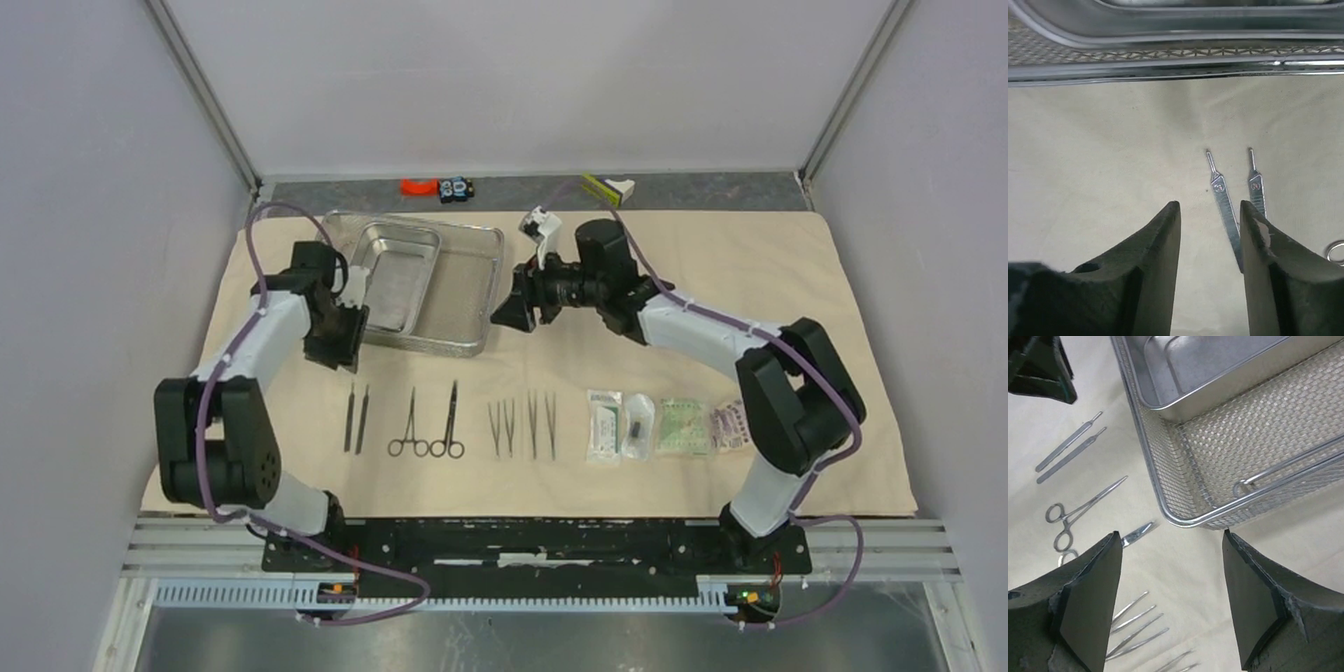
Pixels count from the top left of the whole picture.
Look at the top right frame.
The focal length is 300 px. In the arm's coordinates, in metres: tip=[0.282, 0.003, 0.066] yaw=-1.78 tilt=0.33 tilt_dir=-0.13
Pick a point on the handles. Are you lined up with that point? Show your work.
Handles: pixel (1223, 204)
Spot straight below the gripper: (1211, 156)
Error right in the picture ≈ 0.008 m
Error up in the picture ≈ -0.040 m
Picture right, in the arm's axes = (cos(yaw), sin(yaw)) = (cos(-1.78), sin(-1.78)) = (-0.208, -0.978)
Picture up, in the arm's axes = (-sin(yaw), cos(yaw)) = (0.978, -0.208)
Move = error right · picture right + error up · picture up = 0.008 · (-0.208, -0.978) + (-0.040) · (0.978, -0.208) = (-0.041, 0.000) m
New position = tip + move = (0.282, 0.003) + (-0.041, 0.000) = (0.241, 0.003) m
Distance to move = √((-0.041)² + 0.000²) = 0.041 m
Lined up (within 0.02 m)? 0.041 ≥ 0.02, so no
